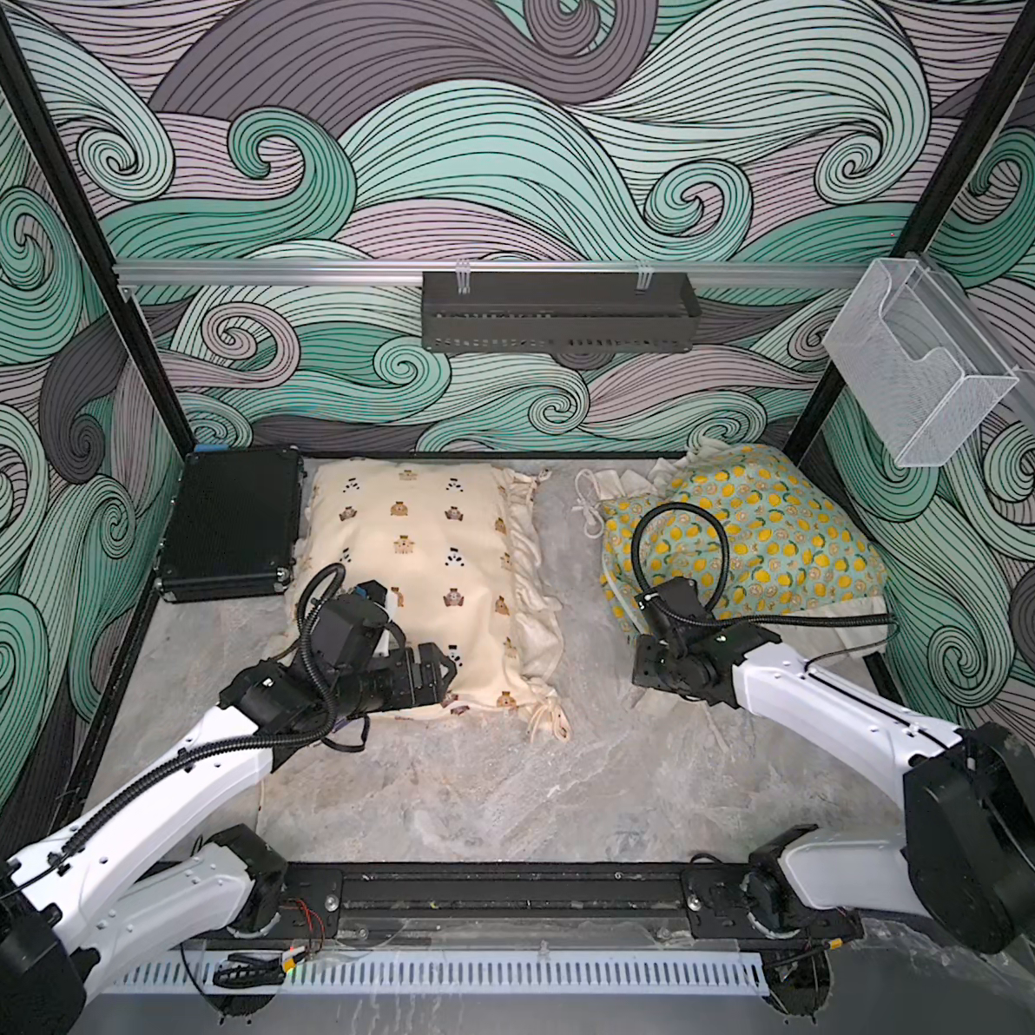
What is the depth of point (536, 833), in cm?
80.4
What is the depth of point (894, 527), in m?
0.998
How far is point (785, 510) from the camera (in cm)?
100.7
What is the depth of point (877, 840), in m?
0.547
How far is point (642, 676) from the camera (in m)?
0.800
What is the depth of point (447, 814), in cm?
82.0
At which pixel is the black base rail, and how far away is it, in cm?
(649, 907), 75.7 cm
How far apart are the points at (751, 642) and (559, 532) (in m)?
0.523
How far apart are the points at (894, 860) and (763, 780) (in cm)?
36.5
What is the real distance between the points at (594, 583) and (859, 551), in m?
0.414
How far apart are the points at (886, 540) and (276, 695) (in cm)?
96.8
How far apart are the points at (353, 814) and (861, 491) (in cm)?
96.2
